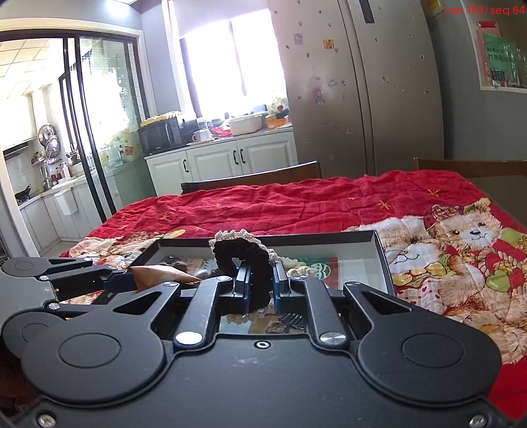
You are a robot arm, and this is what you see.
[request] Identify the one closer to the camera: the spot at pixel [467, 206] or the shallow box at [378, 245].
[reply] the shallow box at [378, 245]
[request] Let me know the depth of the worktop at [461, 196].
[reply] 34.4 centimetres
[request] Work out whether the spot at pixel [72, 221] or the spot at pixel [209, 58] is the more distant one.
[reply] the spot at pixel [72, 221]
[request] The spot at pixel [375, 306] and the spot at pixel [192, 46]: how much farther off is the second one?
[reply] 187.9 centimetres
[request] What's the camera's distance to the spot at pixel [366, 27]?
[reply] 96.0 centimetres
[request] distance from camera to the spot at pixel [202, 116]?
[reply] 222.3 centimetres
